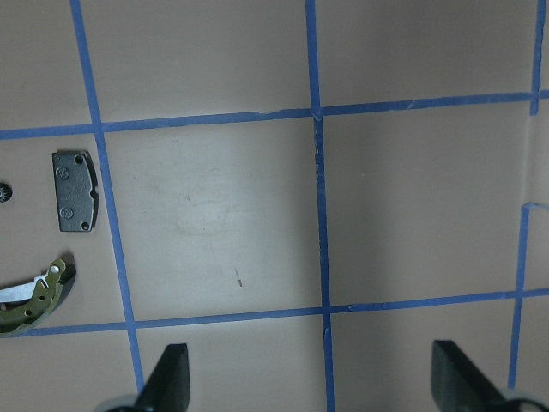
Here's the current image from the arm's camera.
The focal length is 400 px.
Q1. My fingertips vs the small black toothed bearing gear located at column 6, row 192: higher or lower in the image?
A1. lower

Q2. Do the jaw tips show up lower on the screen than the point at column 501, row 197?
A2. yes

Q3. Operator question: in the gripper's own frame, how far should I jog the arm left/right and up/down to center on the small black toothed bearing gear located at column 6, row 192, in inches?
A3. left: 12.4, up: 1.7

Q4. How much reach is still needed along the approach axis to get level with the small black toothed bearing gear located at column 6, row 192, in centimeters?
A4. 28.4

